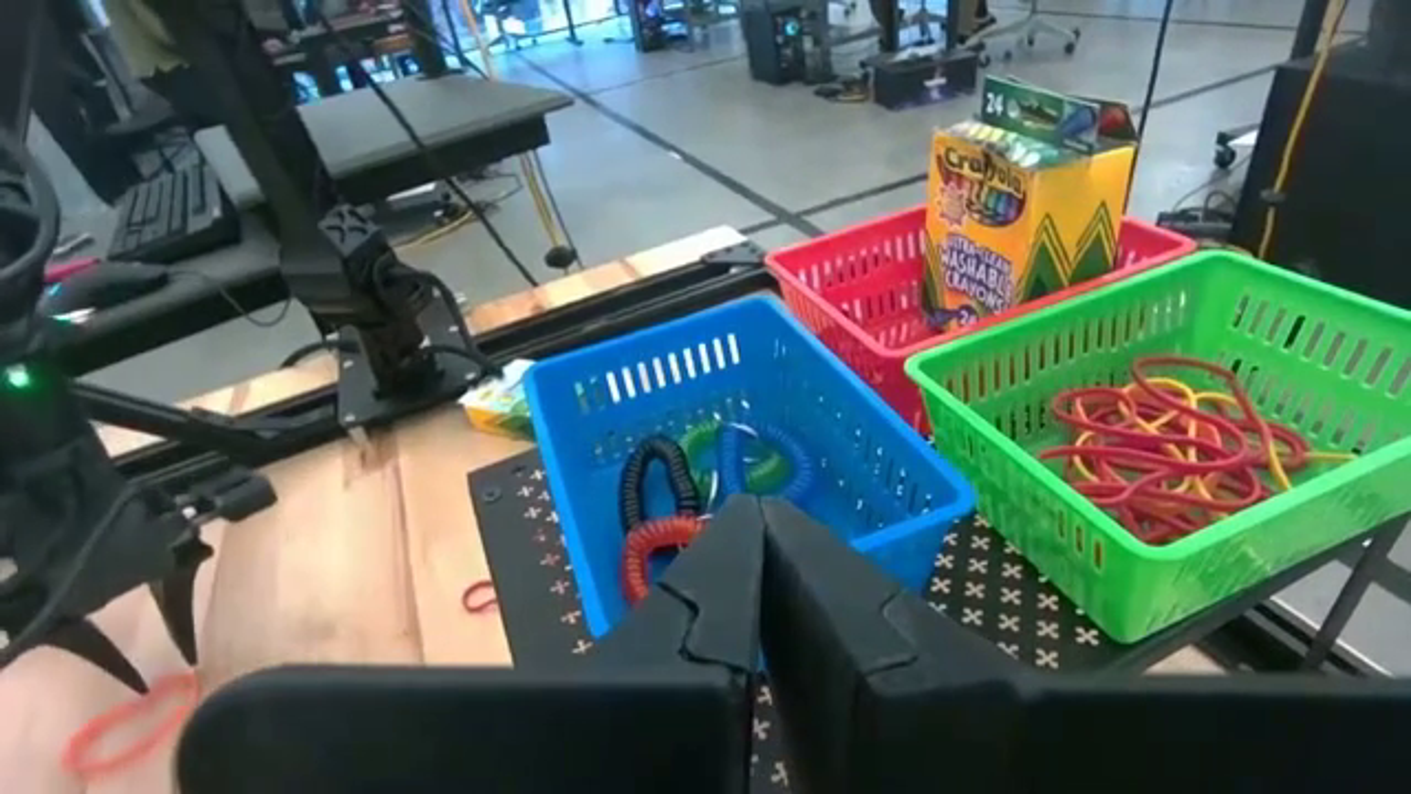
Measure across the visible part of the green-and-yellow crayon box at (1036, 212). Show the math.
Real size ≈ 7.9 cm
Edges: (930, 198), (1118, 223)
Size in pixels = √((1118 − 930)² + (223 − 198)²) = 190 px
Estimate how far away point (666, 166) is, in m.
3.867
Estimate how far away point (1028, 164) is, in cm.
27.1
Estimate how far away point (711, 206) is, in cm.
327.6
